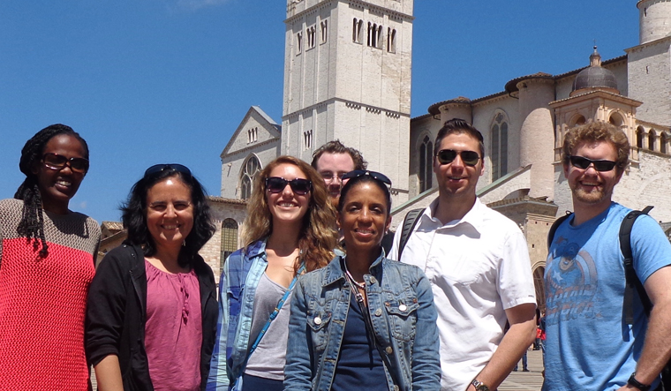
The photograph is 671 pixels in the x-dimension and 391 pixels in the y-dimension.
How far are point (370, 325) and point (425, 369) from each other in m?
0.26

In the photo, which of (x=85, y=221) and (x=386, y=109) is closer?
(x=85, y=221)

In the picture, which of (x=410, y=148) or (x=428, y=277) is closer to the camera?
(x=428, y=277)

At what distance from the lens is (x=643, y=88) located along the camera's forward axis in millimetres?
41261

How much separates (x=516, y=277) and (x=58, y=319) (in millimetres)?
1829

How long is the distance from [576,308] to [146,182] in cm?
186

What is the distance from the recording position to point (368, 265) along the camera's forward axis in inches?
128

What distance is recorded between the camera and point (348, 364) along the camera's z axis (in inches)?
122

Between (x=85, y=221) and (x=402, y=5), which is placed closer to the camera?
(x=85, y=221)

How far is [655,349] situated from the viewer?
312 cm

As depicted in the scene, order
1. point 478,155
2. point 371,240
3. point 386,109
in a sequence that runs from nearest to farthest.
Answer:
point 371,240 < point 478,155 < point 386,109

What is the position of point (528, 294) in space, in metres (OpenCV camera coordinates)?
(0.82, 0.42, 3.57)

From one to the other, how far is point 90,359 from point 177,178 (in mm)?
818

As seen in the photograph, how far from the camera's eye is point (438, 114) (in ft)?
179

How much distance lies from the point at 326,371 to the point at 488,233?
1042 mm

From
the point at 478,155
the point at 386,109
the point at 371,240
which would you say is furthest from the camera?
the point at 386,109

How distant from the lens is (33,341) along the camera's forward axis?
3247mm

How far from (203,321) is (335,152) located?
196 centimetres

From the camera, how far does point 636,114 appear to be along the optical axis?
40.8 meters

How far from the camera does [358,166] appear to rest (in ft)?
17.2

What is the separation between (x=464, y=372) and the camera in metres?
3.53

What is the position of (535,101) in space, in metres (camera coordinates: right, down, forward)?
(10.88, -5.16, 45.81)

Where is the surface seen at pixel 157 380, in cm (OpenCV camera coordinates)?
(-69, 73, 338)
